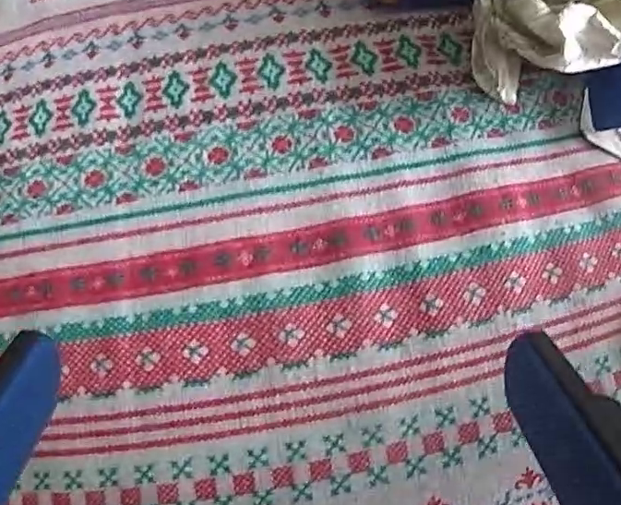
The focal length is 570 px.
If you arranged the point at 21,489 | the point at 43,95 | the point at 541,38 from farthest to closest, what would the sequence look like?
the point at 43,95
the point at 541,38
the point at 21,489

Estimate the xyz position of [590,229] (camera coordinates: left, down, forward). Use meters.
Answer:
(-0.098, -0.006, 0.182)

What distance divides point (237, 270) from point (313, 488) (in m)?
0.070

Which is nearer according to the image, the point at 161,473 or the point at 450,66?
the point at 161,473

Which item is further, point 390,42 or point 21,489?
point 390,42

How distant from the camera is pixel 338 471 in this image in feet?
0.509

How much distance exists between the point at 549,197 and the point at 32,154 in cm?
18.5

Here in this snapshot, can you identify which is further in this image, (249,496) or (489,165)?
(489,165)

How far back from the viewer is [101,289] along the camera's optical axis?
171 mm

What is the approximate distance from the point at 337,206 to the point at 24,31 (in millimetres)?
152

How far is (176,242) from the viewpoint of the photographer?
0.177 m

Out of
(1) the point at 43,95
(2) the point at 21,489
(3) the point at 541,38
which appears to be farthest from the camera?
(1) the point at 43,95

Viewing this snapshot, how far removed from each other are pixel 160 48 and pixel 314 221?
0.092 metres

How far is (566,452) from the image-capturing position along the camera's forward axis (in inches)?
3.46

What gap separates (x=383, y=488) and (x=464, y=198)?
9.6 centimetres

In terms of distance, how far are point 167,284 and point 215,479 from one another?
0.201 ft

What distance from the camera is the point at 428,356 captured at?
167mm

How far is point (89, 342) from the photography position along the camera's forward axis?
16.5 centimetres

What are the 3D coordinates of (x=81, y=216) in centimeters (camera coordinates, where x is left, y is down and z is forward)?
(7.6, -1.1, 17.9)

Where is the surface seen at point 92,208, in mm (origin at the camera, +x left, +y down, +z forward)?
(73, -14, 180)

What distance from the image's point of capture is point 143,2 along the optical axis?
21.0cm

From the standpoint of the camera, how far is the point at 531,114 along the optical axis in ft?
0.646

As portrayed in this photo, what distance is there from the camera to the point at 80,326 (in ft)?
0.546
